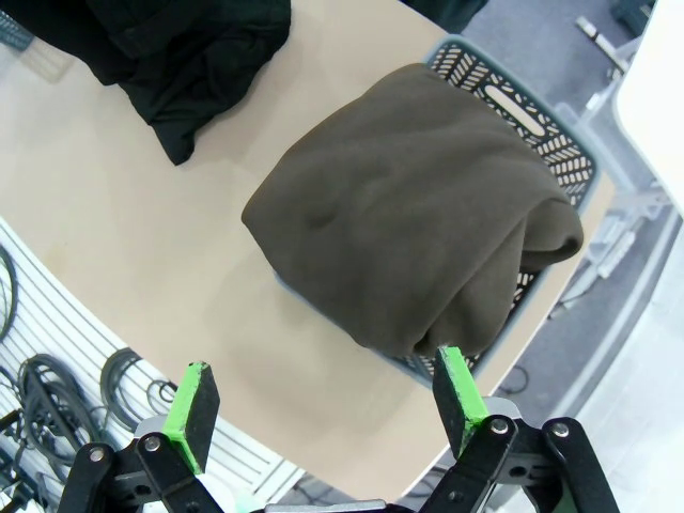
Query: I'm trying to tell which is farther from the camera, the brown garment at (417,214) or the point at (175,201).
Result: The point at (175,201)
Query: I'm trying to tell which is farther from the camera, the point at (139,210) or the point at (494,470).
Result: The point at (139,210)
